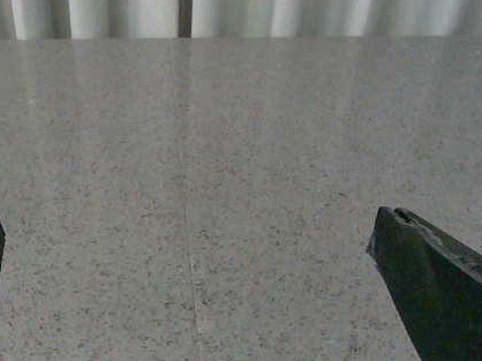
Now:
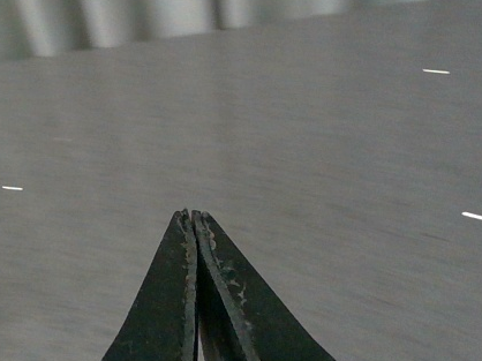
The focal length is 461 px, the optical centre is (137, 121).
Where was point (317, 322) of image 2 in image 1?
[239, 245]
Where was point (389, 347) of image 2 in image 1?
[295, 265]
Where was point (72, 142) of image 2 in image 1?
[38, 104]
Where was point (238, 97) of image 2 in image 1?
[193, 86]
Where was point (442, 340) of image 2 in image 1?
[338, 262]
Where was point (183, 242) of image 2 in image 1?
on the gripper
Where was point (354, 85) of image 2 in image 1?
[295, 88]
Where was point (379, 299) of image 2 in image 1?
[293, 233]
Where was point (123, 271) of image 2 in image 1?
[74, 199]
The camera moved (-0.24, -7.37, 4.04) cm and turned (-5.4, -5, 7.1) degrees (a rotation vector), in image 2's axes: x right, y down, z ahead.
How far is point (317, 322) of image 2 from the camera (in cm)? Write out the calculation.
Same point in image 1: (239, 245)
Lens distortion: small
Without the rotation = (239, 245) rotated by (5.4, 5, -7.1) degrees = (292, 186)
Shift in y = 186 - 322 = -136 px
Pixels from centre = 186 - 121 = 65 px
Depth = (focal length * move down - pixels from centre * move ahead) / shift = (461 * (-7.37) - 65 * 4.04) / (-136) = (-3397.57 - 262.6) / (-136) = -3660.17 / (-136) = 26.9 cm
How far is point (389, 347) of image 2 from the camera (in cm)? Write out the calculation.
Same point in image 1: (295, 265)
Lens distortion: small
Without the rotation = (295, 265) rotated by (5.4, 5, -7.1) degrees = (352, 200)
Shift in y = 200 - 347 = -147 px
Pixels from centre = 200 - 121 = 79 px
Depth = (focal length * move down - pixels from centre * move ahead) / shift = (461 * (-7.37) - 79 * 4.04) / (-147) = (-3397.57 - 319.16) / (-147) = -3716.73 / (-147) = 25.3 cm
